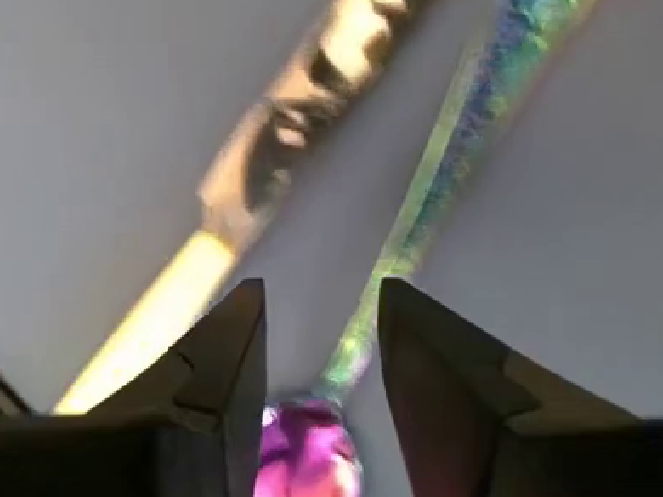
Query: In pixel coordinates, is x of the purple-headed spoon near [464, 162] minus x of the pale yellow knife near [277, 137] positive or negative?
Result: positive
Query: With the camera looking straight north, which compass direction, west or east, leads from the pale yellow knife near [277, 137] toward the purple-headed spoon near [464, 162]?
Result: east
